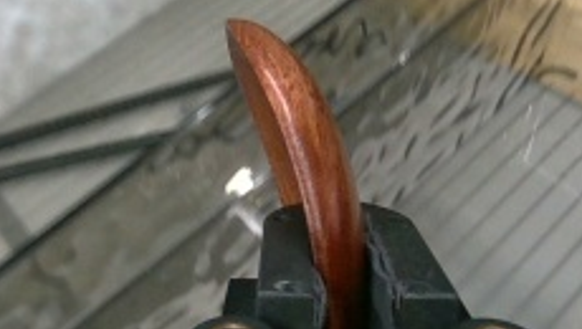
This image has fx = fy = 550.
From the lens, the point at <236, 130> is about 16.6 centimetres away.
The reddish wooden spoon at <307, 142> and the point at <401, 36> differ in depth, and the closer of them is the reddish wooden spoon at <307, 142>.
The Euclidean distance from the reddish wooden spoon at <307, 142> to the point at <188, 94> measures 19.0 centimetres.
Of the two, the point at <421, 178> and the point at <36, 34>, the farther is the point at <36, 34>.
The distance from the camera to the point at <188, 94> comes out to 26.8 centimetres.
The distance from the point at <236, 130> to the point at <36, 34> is 16.0 centimetres.
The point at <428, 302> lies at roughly 7.0 centimetres from the camera.
